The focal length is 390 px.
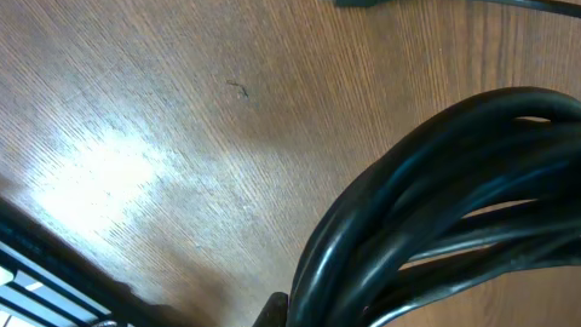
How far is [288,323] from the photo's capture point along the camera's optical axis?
0.074 m

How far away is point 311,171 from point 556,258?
0.224 m

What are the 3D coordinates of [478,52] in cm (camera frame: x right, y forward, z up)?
(12.2, 24.8, 7.2)

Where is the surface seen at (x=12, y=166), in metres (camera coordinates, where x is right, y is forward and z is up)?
(-0.174, 0.257, -0.002)

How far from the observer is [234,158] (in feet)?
0.905

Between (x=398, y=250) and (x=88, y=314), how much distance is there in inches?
13.69

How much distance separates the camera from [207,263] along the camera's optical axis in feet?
1.125

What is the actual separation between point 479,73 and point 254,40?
0.151 meters

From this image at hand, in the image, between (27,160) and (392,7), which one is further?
(27,160)

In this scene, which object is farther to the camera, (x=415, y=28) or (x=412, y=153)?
(x=415, y=28)

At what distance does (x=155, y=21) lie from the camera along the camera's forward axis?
213 millimetres

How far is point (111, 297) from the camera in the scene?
0.344 m

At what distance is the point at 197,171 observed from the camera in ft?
0.916

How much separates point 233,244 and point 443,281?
0.272 meters

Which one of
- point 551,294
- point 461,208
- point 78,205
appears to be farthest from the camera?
point 551,294

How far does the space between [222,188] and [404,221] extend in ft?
0.773

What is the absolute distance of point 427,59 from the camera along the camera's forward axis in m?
0.246

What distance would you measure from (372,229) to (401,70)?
0.660 ft

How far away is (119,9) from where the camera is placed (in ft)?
0.680

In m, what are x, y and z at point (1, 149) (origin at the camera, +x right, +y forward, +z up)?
(-0.174, 0.249, 0.008)

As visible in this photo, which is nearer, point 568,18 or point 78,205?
point 568,18

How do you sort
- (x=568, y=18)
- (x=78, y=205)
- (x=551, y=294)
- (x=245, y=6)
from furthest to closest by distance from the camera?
(x=551, y=294)
(x=78, y=205)
(x=568, y=18)
(x=245, y=6)

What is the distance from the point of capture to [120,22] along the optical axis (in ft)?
0.694
